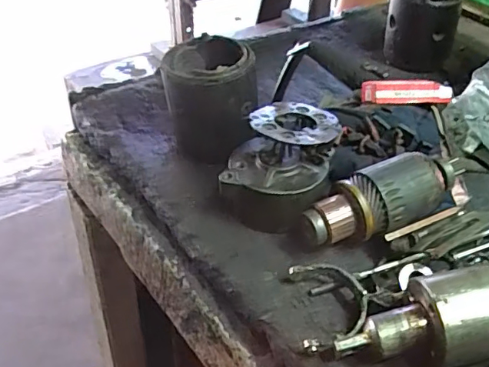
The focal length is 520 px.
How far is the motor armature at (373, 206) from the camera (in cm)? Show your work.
Opposite edges: (301, 237), (467, 167)
Real span ~ 13.9 cm
Apparent span = sqrt((467 - 301)**2 + (237 - 167)**2) = 180 px
Distance from the camera = focal length * real span / apparent span = 520 * 13.9 / 180 = 40.2 cm
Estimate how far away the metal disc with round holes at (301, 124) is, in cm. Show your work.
Opposite edges: (249, 115), (341, 133)
Real span ~ 7.4 cm
Apparent span = sqrt((341 - 249)**2 + (133 - 115)**2) = 94 px
Distance from the camera = focal length * real span / apparent span = 520 * 7.4 / 94 = 40.9 cm
